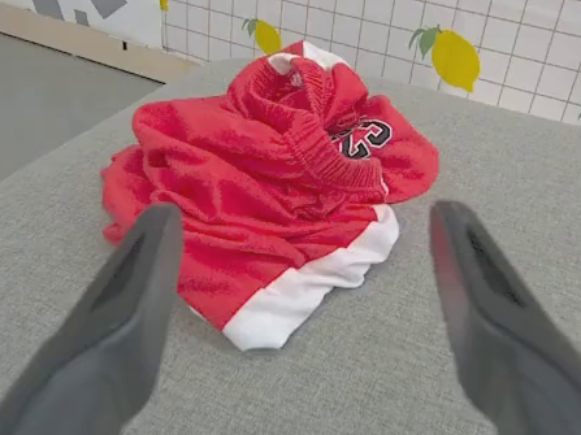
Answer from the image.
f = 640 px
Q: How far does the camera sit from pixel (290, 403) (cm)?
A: 25.6 cm
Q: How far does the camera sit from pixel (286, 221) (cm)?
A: 29.5 cm
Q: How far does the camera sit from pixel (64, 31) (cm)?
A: 132.1 cm
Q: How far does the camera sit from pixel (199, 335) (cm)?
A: 27.9 cm
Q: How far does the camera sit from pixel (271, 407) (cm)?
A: 25.4 cm
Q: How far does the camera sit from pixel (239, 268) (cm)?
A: 27.5 cm
